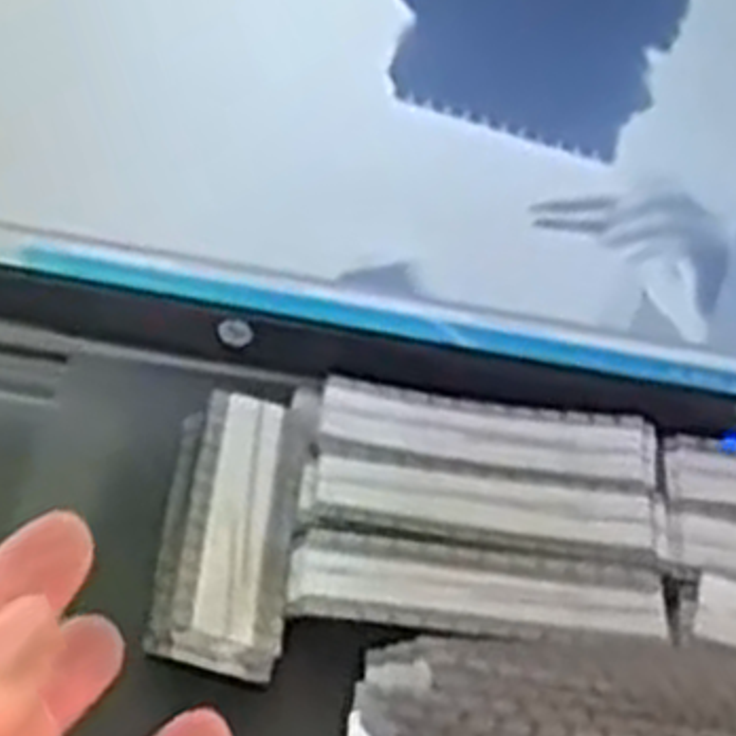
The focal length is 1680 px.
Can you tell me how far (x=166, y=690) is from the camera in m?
0.568

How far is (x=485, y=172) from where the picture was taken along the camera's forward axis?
2.096ft

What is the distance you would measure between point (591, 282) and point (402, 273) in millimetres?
74

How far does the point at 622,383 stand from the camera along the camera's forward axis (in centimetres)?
69.0

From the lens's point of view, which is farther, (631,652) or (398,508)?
(398,508)

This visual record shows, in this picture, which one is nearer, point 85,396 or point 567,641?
point 567,641

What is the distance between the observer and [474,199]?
647 mm

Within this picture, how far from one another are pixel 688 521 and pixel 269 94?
0.227 m

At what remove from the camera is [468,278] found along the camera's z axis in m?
0.671

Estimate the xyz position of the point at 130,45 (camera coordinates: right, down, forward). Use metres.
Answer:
(-0.090, -0.123, 0.632)

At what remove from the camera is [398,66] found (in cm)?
61.6

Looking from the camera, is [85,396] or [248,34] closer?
[248,34]

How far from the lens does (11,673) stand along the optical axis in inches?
9.79

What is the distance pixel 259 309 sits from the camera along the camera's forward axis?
692mm

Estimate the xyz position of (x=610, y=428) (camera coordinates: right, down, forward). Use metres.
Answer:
(0.096, 0.024, 0.680)

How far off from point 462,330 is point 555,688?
18.3 cm

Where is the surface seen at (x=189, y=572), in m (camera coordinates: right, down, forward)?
(-0.063, 0.072, 0.591)

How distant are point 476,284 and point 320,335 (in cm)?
6.8

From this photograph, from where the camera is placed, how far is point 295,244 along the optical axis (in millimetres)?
678

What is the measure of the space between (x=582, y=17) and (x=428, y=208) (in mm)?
101

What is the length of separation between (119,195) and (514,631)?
0.778 ft
